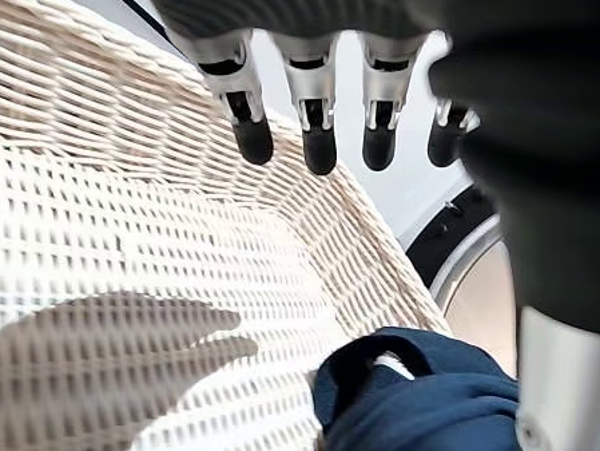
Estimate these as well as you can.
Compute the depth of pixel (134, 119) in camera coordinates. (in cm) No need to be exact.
24 cm.
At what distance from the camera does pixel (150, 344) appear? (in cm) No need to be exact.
19 cm.
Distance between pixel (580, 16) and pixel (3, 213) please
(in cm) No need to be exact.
21 cm.
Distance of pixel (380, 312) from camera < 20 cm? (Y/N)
N.
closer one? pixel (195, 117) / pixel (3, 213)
Pixel (3, 213).
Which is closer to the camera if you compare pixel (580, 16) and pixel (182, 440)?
Pixel (580, 16).
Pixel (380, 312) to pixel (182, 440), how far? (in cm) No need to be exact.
17 cm.
